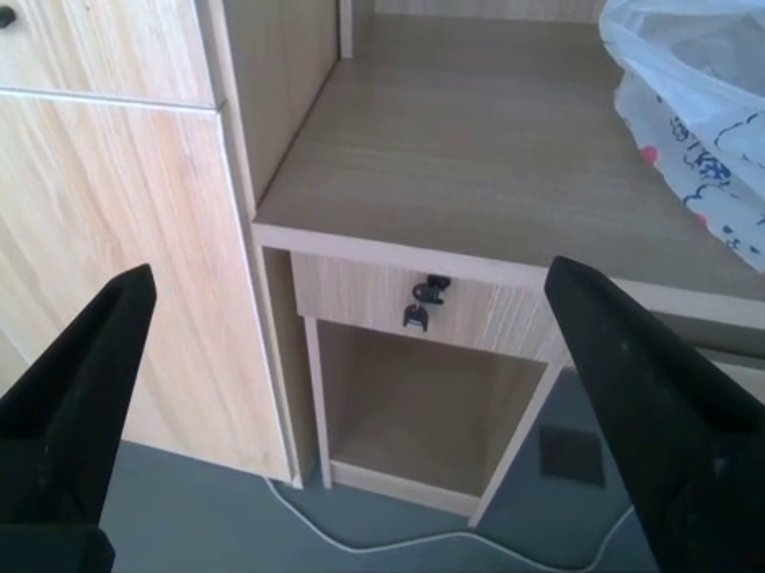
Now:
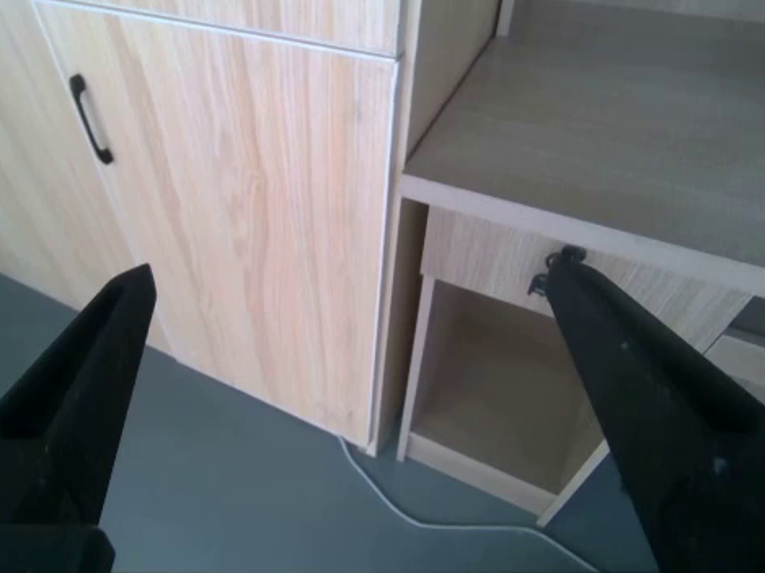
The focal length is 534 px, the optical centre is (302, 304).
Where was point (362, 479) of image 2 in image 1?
[294, 515]
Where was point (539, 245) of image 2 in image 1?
[404, 278]
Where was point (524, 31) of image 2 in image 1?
[369, 51]
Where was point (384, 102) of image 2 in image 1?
[216, 153]
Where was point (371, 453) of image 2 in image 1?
[297, 486]
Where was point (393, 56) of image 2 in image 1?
[213, 107]
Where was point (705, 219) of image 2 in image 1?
[553, 233]
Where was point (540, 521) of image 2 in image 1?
[471, 522]
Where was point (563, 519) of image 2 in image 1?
[490, 518]
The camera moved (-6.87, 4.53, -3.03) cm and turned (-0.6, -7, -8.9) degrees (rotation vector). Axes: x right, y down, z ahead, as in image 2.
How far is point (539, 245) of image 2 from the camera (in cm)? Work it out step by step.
Match in image 1: (404, 278)
Lens distortion: small
Corrected for the turn = (404, 278) rotated by (0.6, 7, 8.9) degrees = (477, 293)
Disparity in x = 477 − 539 = -62 px
Pixels from centre = 477 − 302 = 175 px
Depth = (focal length × move right − pixels from centre × move ahead) / disparity = (534 × (-6.87) − 175 × (-3.03)) / (-62) = (-3668.58 − (-530.25)) / (-62) = -3138.33 / (-62) = 50.6 cm
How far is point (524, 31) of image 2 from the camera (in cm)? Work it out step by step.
Match in image 1: (369, 51)
Lens distortion: small
Corrected for the turn = (369, 51) rotated by (0.6, 7, 8.9) degrees = (477, 56)
Disparity in x = 477 − 524 = -47 px
Pixels from centre = 477 − 302 = 175 px
Depth = (focal length × move right − pixels from centre × move ahead) / disparity = (534 × (-6.87) − 175 × (-3.03)) / (-47) = (-3668.58 − (-530.25)) / (-47) = -3138.33 / (-47) = 66.8 cm
